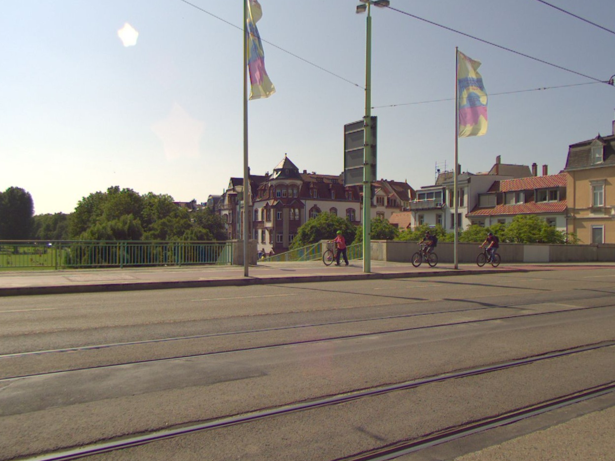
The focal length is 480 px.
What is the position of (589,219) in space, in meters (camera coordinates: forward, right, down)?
(48.35, 26.46, -0.97)

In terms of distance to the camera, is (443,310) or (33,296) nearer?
(443,310)

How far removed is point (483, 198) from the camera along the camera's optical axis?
60.0m

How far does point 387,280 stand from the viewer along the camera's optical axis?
640 inches

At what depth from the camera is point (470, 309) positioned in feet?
31.5

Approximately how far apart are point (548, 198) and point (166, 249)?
43630 millimetres

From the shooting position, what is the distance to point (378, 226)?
5866cm

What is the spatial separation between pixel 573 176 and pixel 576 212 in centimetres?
341

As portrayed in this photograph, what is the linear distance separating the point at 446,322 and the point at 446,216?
2294 inches

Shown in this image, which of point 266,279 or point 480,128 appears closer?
point 266,279

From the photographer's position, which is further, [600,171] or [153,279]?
[600,171]

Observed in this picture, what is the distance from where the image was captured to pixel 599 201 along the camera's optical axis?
47.5 metres

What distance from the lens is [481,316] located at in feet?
28.9

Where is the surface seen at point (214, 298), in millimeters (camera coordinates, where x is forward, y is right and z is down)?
(11113, -2170, 1520)

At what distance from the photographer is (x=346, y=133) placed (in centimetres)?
2103

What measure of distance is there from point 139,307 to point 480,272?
1563 centimetres

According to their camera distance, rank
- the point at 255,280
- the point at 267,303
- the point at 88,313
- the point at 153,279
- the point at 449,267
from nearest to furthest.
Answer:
1. the point at 88,313
2. the point at 267,303
3. the point at 153,279
4. the point at 255,280
5. the point at 449,267

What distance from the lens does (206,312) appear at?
29.3 feet

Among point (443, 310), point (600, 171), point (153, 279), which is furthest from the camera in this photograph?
point (600, 171)

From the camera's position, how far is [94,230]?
3839 cm

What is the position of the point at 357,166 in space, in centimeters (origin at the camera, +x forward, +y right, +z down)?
(2070, 208, -261)

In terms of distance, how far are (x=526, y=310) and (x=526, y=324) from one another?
1957 mm

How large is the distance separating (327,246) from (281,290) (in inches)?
401
